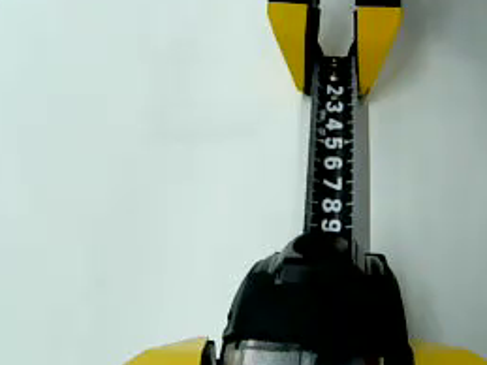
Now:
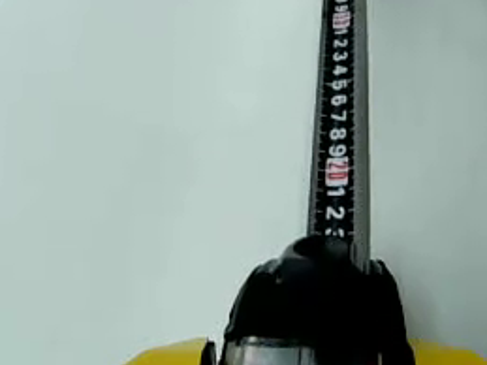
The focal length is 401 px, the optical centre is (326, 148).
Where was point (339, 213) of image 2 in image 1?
[333, 213]
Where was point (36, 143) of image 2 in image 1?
[31, 148]
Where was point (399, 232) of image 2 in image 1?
[394, 231]
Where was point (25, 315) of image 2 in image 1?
[25, 320]
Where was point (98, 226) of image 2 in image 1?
[94, 230]
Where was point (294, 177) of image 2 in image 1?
[287, 177]
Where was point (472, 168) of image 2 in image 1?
[467, 165]
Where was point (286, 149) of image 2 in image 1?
[279, 149]
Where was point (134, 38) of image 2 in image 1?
[126, 39]
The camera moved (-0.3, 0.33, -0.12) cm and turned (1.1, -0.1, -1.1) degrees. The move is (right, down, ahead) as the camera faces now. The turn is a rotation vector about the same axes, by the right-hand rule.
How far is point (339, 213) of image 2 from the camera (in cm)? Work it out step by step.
In image 1: (333, 213)
Lens distortion: small
With the camera's turn undone = (333, 213) rotated by (-1.1, 0.1, 1.1) degrees = (332, 221)
Shift in y = 221 - 213 = 8 px, too small to triangulate
Depth by eye: about 17.8 cm
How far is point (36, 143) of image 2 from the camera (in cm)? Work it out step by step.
In image 1: (31, 148)
Lens distortion: too large to triangulate
Depth by eye: about 21.8 cm
